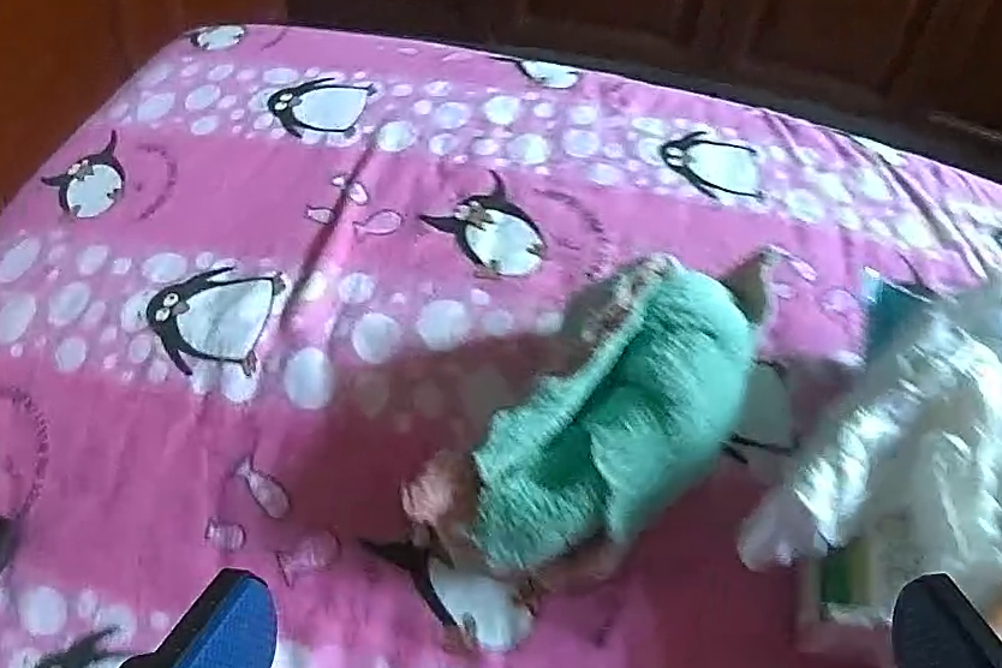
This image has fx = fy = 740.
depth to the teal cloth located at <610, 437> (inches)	8.0
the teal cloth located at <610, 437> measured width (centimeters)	4.6
